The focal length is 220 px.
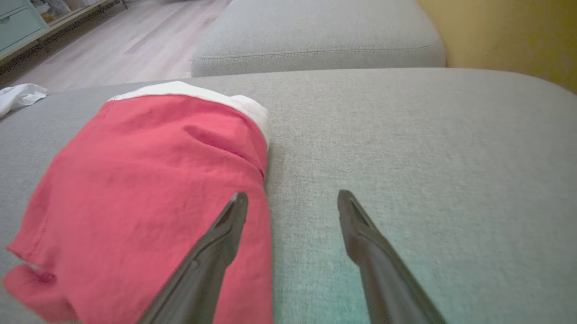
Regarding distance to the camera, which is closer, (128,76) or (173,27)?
(128,76)

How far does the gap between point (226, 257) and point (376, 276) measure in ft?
0.170

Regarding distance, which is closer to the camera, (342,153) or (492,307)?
(492,307)

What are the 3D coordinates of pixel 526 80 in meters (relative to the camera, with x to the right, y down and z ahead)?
(0.315, -0.132, 0.277)

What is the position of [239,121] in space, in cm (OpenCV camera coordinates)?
(-3.6, -4.3, 16.1)

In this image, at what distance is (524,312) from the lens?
0.118 metres

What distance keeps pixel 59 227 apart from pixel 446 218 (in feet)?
0.792

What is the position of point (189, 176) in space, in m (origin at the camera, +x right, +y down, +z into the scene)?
(-0.059, -0.002, 0.132)

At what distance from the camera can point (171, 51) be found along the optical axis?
1372 mm

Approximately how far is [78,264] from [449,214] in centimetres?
22.6

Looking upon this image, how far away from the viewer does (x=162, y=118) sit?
161 millimetres

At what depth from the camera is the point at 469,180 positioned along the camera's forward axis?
6.72 inches

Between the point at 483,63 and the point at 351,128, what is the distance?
38.2 centimetres

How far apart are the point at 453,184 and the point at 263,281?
0.158 meters

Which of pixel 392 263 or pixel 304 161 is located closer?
pixel 392 263

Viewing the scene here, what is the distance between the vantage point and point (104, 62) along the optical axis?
4.598 feet

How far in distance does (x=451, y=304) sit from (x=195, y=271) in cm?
14.1

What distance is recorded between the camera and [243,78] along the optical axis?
0.314 meters

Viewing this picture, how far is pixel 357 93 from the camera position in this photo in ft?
0.842

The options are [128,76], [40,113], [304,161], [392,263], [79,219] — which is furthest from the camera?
[128,76]

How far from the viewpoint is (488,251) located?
138 mm

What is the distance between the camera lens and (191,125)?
0.147 metres

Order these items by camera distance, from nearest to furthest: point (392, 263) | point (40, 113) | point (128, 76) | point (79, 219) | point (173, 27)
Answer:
point (392, 263)
point (79, 219)
point (40, 113)
point (128, 76)
point (173, 27)
